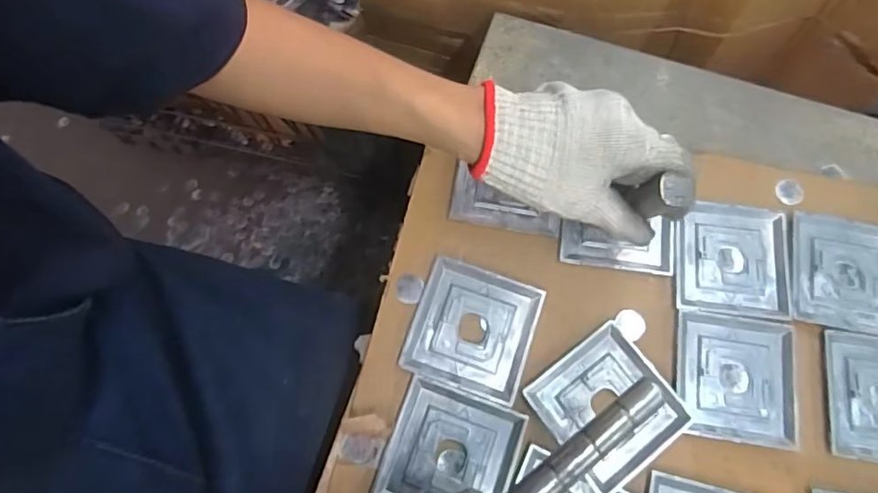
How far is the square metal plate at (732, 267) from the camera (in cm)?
45.3
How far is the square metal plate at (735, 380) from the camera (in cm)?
42.4
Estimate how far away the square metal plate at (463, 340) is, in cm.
43.4
